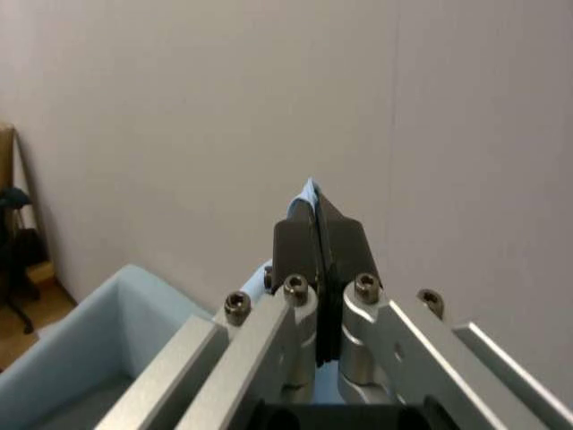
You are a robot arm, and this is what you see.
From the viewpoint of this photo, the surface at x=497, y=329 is 42.1 cm away.
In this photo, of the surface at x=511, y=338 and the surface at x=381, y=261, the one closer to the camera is the surface at x=511, y=338.
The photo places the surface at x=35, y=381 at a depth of 107.6 cm.
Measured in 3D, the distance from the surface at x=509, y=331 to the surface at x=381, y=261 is 19.7 cm.
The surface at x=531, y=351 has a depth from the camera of 39.7 cm.
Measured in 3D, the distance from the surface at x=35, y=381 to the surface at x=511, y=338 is 146.5 cm.
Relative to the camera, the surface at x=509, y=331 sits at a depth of 41.0 cm.
